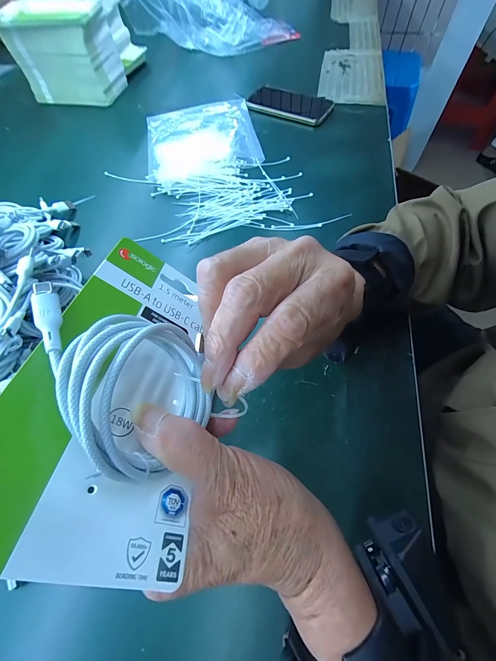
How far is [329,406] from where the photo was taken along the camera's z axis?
0.928 ft

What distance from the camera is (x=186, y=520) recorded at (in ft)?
0.451

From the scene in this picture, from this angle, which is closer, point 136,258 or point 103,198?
point 136,258

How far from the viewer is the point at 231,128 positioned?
485mm

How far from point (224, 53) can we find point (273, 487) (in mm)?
896

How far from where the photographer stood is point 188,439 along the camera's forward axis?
5.45 inches

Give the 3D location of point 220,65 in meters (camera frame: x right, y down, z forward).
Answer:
(-0.067, -0.655, 0.687)

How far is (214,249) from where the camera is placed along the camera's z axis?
15.60 inches

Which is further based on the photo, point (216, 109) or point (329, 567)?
point (216, 109)

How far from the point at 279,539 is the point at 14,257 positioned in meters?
0.343

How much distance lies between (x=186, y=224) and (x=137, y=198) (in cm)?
10.6

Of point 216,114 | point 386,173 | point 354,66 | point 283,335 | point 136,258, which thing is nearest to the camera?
point 283,335

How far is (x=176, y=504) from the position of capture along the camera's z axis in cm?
14.0

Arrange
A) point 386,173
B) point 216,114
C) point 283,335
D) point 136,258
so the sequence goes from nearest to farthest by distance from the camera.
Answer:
point 283,335 → point 136,258 → point 386,173 → point 216,114

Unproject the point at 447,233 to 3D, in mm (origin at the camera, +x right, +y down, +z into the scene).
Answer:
(198, -96, 274)

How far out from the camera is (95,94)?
0.571 meters

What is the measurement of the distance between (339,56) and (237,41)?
0.787 feet

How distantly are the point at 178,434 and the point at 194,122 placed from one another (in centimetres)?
59.8

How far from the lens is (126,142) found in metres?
0.530

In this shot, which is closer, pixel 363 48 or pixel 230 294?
pixel 230 294

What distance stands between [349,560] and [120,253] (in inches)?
9.08

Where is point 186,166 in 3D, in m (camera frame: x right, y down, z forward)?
(-0.100, -0.269, 0.455)

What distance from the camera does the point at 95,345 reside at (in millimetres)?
117
